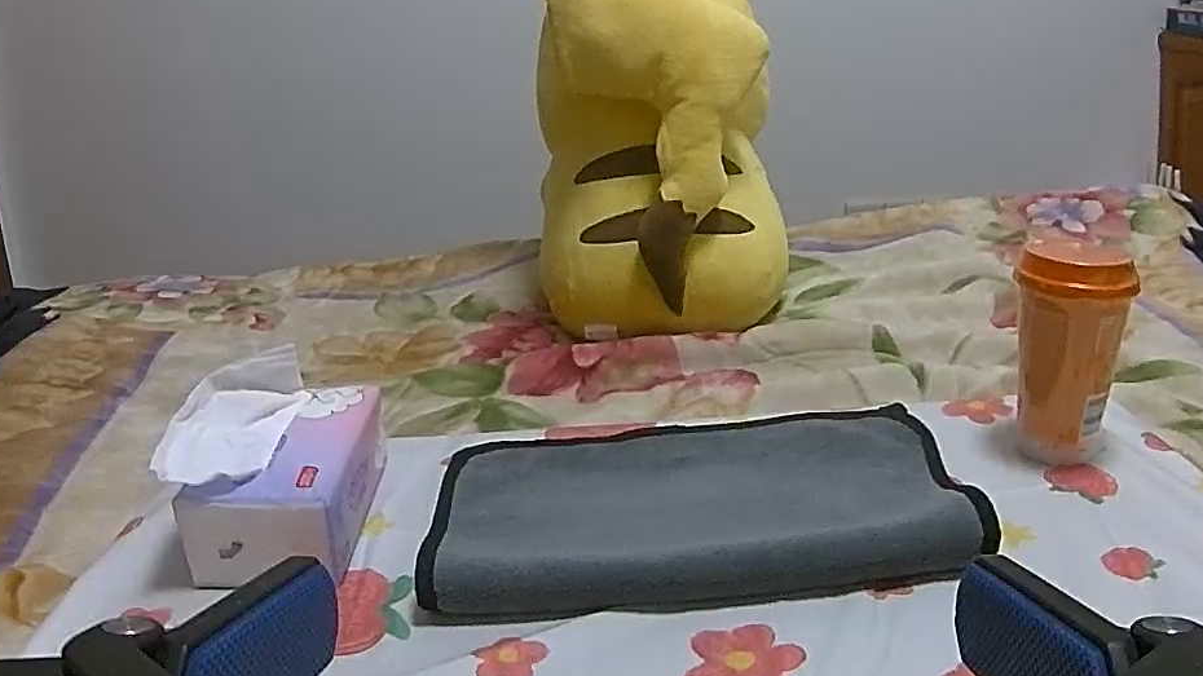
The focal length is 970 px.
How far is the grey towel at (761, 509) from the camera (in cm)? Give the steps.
True size: about 29.5 cm
Opposite edges: (425, 538), (974, 491)
Size in pixels = sqrt((974 - 425)^2 + (538 - 491)^2) = 551 px
Depth = focal length * true size / size in pixels = 970 * 29.5 / 551 = 51.9 cm
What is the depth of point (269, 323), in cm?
95.1
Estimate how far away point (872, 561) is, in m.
0.471
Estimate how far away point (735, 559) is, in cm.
47.1
